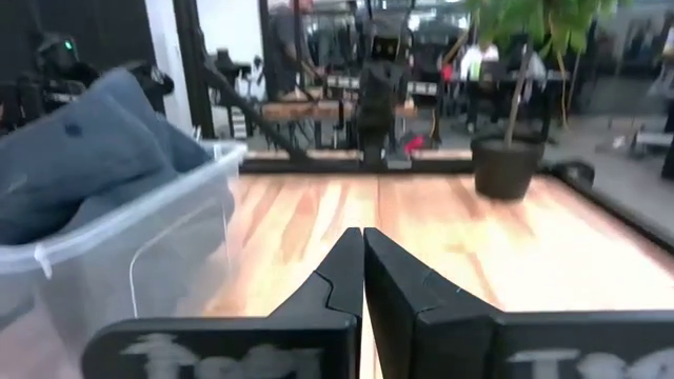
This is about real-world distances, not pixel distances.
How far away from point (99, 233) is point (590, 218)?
0.62 m

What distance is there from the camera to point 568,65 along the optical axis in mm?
4040

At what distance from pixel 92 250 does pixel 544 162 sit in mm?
772

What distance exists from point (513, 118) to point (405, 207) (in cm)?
23.3

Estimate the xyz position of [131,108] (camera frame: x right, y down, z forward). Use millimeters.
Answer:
(-157, -60, 263)

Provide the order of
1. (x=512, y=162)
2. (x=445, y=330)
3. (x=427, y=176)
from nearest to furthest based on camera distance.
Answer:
(x=445, y=330), (x=512, y=162), (x=427, y=176)

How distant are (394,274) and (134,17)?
3.62m

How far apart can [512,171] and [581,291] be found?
235mm

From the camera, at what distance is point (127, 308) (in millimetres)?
268

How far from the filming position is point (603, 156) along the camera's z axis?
11.264ft

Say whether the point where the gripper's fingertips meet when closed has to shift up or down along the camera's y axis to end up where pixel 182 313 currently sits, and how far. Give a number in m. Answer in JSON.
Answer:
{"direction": "down", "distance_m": 0.104}

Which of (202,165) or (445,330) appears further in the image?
(202,165)

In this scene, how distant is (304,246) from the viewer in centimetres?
47.3

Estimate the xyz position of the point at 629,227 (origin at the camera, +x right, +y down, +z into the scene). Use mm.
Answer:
(419, 58, 484)

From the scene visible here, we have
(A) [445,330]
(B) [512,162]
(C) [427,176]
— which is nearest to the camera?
(A) [445,330]

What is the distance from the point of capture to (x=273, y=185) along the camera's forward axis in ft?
2.28

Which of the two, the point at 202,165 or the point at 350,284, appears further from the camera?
the point at 202,165

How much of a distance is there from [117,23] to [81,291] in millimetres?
3292

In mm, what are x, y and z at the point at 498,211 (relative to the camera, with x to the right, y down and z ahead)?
(263, 38, 552)

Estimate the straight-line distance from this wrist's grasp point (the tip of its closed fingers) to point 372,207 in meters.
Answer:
0.48

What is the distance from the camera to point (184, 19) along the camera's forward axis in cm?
64.8

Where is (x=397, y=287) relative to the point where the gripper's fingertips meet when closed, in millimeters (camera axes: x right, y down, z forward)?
(2, 1, -41)

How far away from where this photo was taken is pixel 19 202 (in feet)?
0.72

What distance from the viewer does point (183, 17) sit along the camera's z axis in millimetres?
648

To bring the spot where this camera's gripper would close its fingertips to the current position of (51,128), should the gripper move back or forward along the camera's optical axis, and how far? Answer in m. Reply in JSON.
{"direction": "forward", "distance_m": 0.118}

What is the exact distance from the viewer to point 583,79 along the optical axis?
13.081 feet

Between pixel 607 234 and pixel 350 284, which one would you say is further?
pixel 607 234
